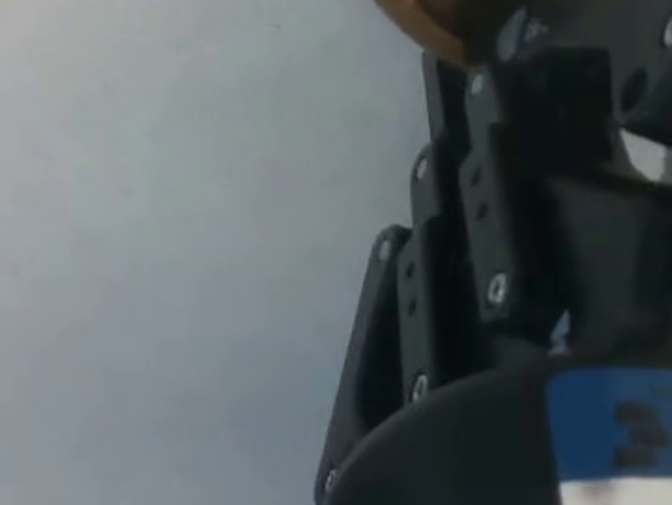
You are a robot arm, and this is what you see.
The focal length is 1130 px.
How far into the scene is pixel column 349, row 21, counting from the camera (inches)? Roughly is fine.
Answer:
approx. 12 in
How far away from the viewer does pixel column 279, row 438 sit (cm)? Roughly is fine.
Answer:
approx. 45 cm
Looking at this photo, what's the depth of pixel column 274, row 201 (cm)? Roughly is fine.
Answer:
approx. 37 cm
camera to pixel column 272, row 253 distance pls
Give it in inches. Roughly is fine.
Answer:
approx. 15 in
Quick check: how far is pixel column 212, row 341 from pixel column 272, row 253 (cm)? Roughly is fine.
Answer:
approx. 6 cm
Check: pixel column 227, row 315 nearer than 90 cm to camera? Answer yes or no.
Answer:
yes
